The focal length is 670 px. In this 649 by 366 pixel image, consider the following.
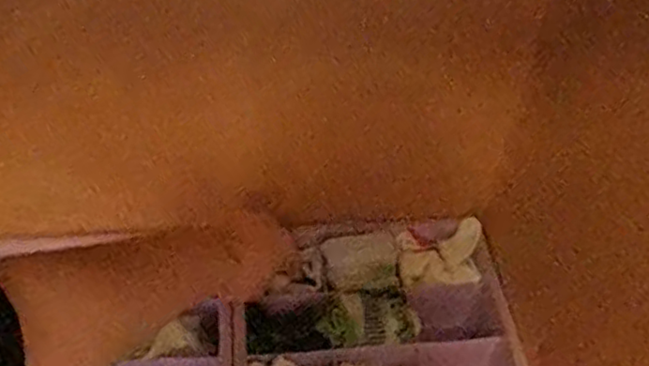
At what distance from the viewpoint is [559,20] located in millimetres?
540

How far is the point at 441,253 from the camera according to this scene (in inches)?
24.65

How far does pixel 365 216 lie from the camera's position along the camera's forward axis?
2.063 ft

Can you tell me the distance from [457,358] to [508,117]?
0.715 feet

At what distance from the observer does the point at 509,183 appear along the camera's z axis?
2.015ft

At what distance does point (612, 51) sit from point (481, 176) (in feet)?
0.507

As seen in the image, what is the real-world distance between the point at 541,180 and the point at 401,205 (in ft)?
0.423

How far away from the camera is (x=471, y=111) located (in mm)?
589

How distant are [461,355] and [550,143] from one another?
0.205m

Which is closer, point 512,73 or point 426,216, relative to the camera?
point 512,73

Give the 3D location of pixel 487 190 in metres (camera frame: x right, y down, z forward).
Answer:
(0.152, 0.007, 0.622)

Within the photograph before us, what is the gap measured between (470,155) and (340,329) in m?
0.196

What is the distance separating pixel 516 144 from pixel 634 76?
111 mm

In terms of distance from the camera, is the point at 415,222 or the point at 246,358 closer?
the point at 246,358

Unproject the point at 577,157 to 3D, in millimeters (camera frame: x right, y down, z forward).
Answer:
(224, -23, 589)

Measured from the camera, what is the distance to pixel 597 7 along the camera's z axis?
52.7cm

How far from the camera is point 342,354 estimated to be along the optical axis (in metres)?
0.557

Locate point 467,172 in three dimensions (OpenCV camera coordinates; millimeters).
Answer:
(133, -10, 617)

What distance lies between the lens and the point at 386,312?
574mm

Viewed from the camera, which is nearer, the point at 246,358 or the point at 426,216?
the point at 246,358

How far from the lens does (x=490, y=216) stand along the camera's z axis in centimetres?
62.4
